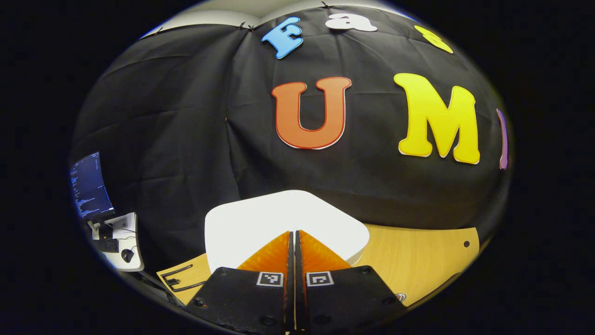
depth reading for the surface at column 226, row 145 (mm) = 667
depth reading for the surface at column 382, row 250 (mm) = 364
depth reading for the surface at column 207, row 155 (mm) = 611
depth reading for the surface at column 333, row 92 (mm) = 407
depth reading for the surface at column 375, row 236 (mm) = 438
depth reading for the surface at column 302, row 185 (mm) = 557
